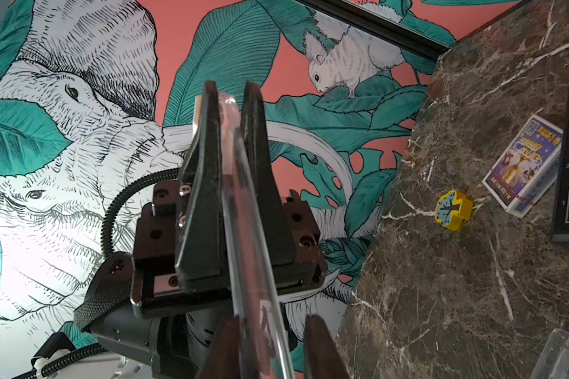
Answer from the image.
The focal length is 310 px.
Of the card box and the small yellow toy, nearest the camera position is the card box.
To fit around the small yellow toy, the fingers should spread 0.047 metres.
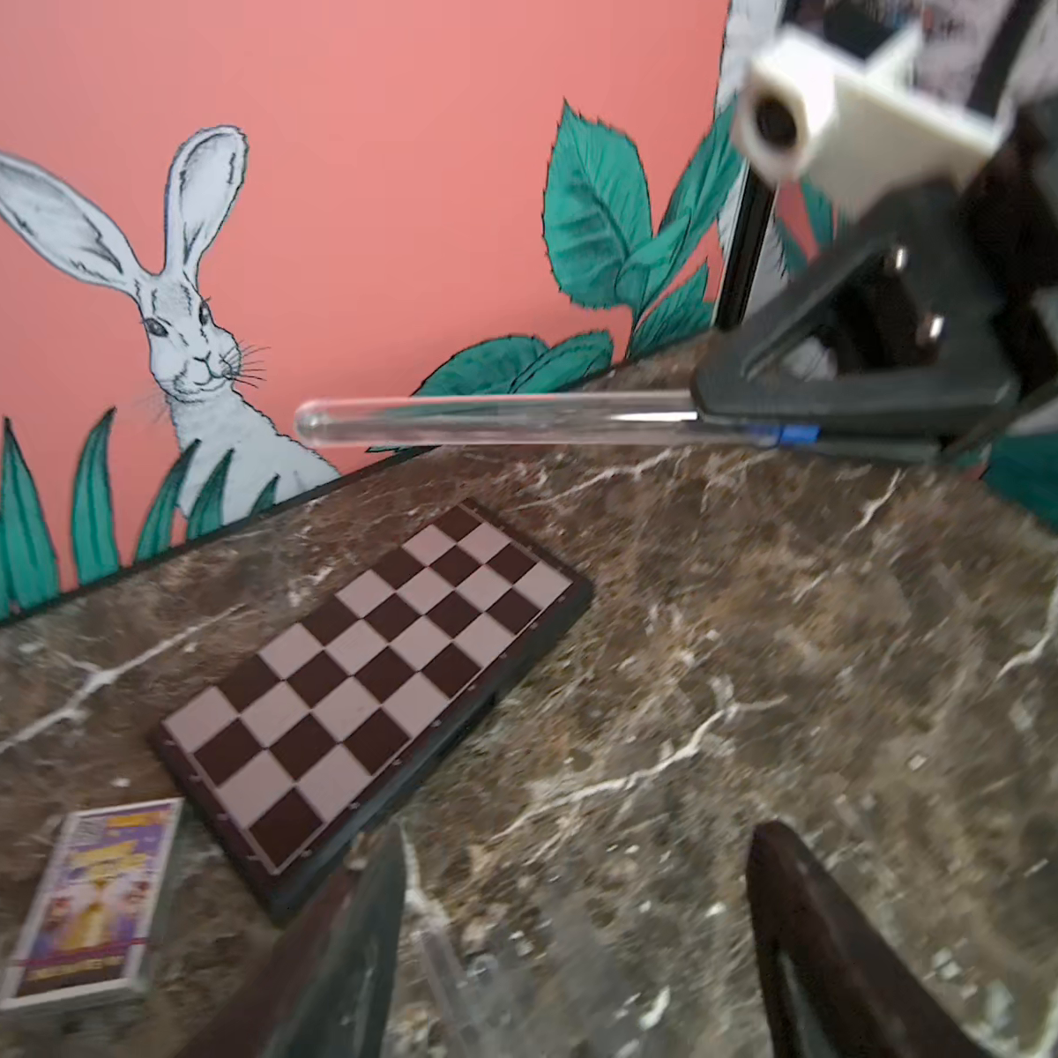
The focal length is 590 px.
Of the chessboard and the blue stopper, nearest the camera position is the blue stopper.
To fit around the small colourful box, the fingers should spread 0.066 metres.
